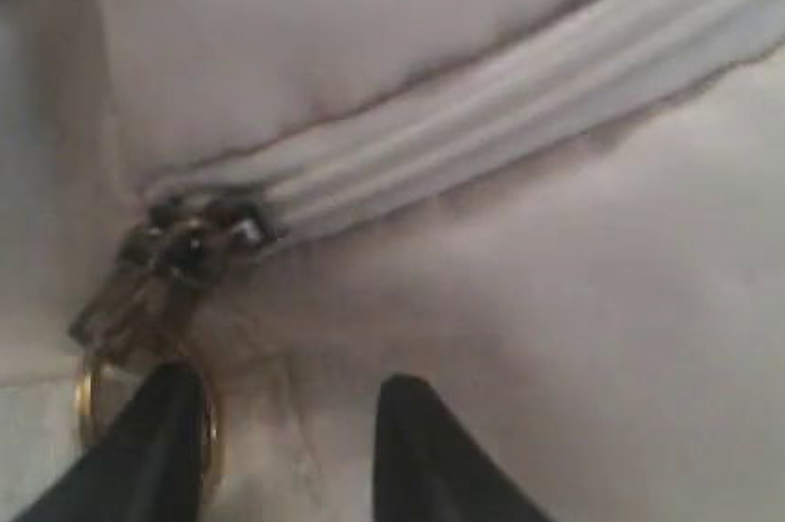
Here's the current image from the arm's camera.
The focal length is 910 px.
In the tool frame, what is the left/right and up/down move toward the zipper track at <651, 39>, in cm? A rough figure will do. 5 centimeters to the right; 5 centimeters up.
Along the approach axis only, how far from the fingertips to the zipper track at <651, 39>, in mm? 25 millimeters.
